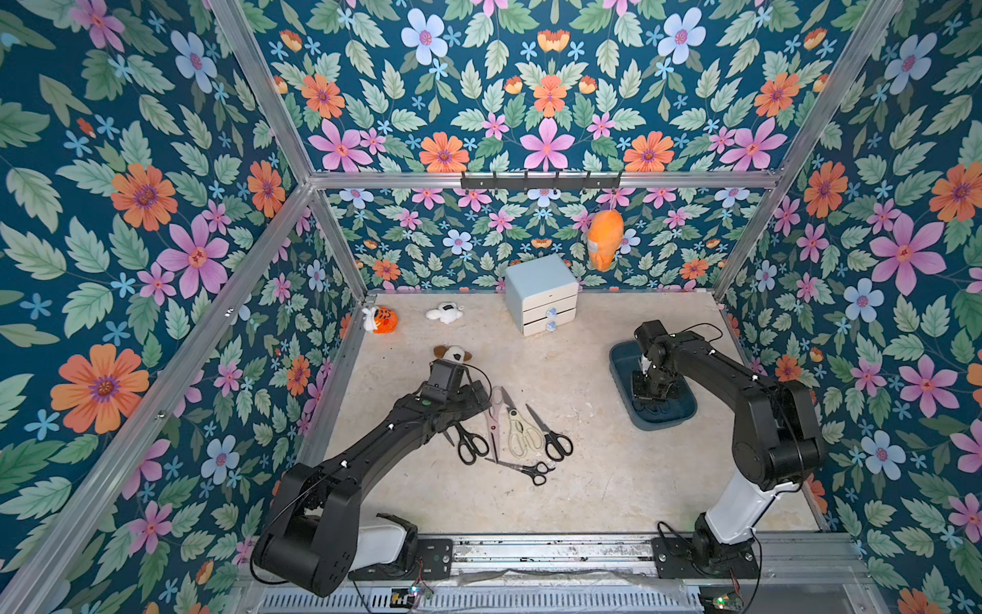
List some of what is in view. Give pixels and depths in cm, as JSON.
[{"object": "cream kitchen scissors", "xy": [522, 434], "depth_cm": 91.6}, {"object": "black handled scissors", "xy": [558, 446], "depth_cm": 90.2}, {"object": "small thin black scissors", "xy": [538, 472], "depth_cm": 86.1}, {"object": "black hook rail", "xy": [494, 183], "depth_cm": 93.6}, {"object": "orange plush toy hanging", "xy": [606, 233], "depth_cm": 98.3}, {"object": "all black scissors", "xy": [470, 445], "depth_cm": 90.2}]
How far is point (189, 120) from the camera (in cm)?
63.8
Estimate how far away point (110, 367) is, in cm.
52.0
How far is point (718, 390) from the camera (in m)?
0.589
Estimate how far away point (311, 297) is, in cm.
101.8
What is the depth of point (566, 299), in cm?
106.3
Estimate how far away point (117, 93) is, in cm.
53.1
